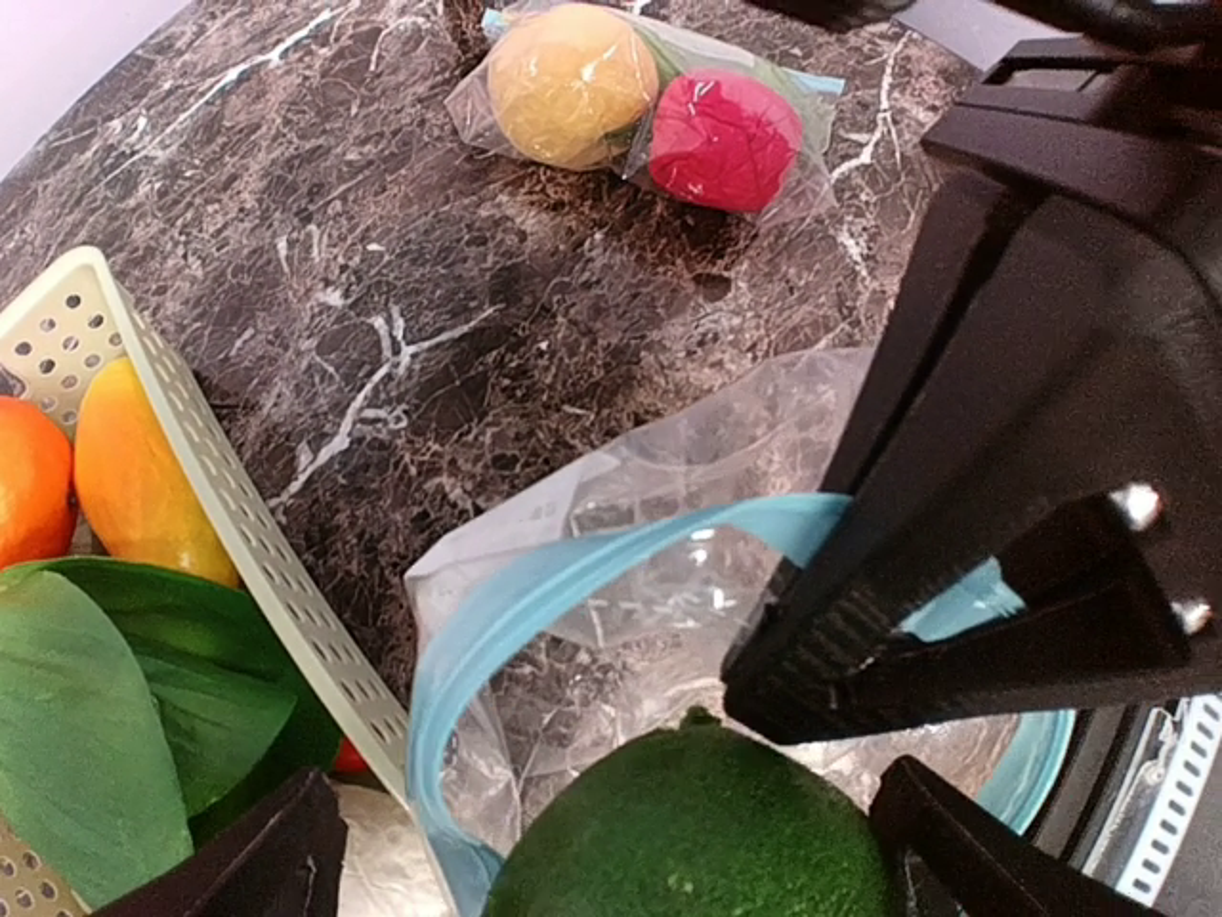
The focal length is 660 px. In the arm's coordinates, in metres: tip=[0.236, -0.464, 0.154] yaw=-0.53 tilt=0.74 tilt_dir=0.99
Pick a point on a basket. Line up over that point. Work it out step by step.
Basket: at (73, 323)
Spot straight below the gripper: (610, 808)
Error right in the image ≈ -0.204 m
Error up in the image ≈ 0.139 m
Image right, in the arm's axes = (cos(yaw), sin(yaw)) = (cos(-0.53), sin(-0.53)) = (0.863, -0.506)
Image up, in the arm's axes = (-sin(yaw), cos(yaw)) = (0.506, 0.863)
Move = error right × image right + error up × image up = -0.204 × (0.863, -0.506) + 0.139 × (0.506, 0.863) = (-0.106, 0.223) m
New position = tip + move = (0.236, -0.464) + (-0.106, 0.223) = (0.130, -0.241) m
Length of the move = √((-0.106)² + 0.223²) = 0.247 m
Lined up before the move (within 0.02 m)? 0.247 ≥ 0.02, so no
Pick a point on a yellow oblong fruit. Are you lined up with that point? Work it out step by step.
Yellow oblong fruit: at (569, 71)
Spot straight below the gripper: (610, 808)
Error right in the image ≈ -0.008 m
Error up in the image ≈ 0.247 m
Image right, in the arm's axes = (cos(yaw), sin(yaw)) = (cos(-0.53), sin(-0.53)) = (0.863, -0.506)
Image up, in the arm's axes = (-sin(yaw), cos(yaw)) = (0.506, 0.863)
Move = error right × image right + error up × image up = -0.008 × (0.863, -0.506) + 0.247 × (0.506, 0.863) = (0.118, 0.217) m
New position = tip + move = (0.236, -0.464) + (0.118, 0.217) = (0.354, -0.247) m
Length of the move = √(0.118² + 0.217²) = 0.247 m
Lined up (within 0.02 m)? 0.247 ≥ 0.02, so no
